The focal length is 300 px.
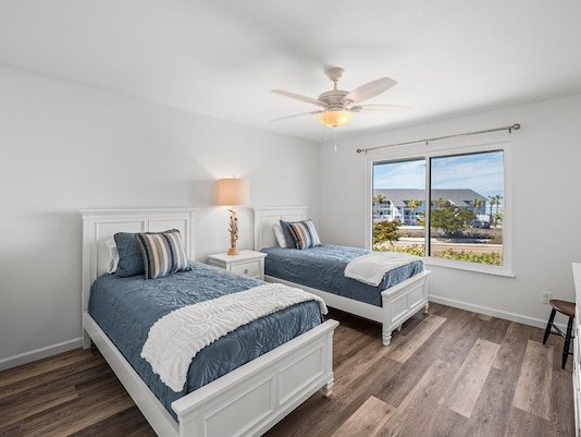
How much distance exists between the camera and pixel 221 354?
1527 mm

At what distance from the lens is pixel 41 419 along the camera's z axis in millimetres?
1926

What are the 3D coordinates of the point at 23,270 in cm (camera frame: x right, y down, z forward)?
(-224, 44, 255)

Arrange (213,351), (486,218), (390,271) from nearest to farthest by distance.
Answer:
1. (213,351)
2. (390,271)
3. (486,218)

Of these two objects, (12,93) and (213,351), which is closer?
(213,351)

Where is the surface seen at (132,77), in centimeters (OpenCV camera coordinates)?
(-140, -124, 266)

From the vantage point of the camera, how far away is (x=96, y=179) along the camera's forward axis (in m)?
2.90

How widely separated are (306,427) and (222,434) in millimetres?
585

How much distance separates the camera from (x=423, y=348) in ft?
9.27

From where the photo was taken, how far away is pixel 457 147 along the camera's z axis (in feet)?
12.4

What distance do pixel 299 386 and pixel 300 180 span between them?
355 cm

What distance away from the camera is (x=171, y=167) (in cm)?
343

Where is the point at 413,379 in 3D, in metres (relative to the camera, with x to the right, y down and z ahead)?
(0.97, 1.26, 2.34)

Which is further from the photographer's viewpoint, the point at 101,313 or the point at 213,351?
the point at 101,313

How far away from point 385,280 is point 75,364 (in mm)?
2845

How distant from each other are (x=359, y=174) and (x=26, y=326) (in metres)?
4.36

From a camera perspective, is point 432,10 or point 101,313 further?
point 101,313

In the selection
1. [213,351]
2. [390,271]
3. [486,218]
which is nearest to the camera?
[213,351]

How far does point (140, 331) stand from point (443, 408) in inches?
79.9

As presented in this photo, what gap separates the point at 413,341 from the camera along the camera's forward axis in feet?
9.68

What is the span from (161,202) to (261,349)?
2.29m

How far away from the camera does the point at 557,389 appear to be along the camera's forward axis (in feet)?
7.16

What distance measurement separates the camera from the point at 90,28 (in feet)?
6.32
